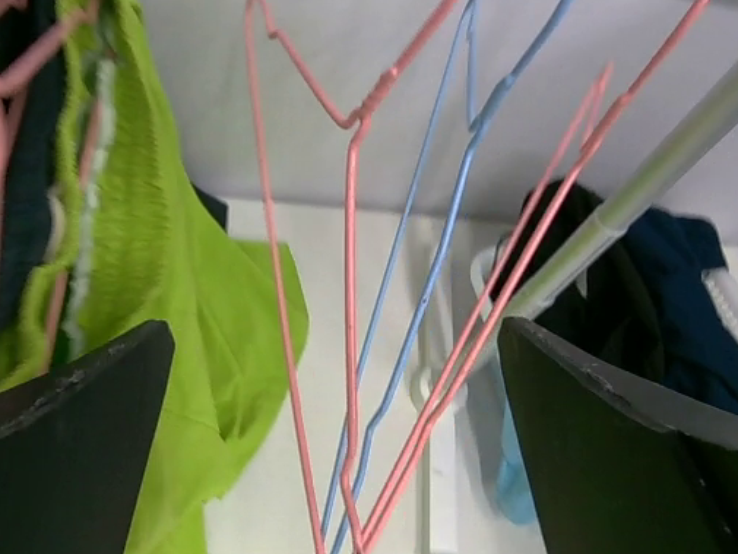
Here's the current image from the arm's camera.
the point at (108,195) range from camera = 14.0 in
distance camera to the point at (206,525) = 20.5 in
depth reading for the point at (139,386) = 4.9 in
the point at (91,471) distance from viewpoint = 3.9 in
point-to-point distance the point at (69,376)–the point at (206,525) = 18.9 in
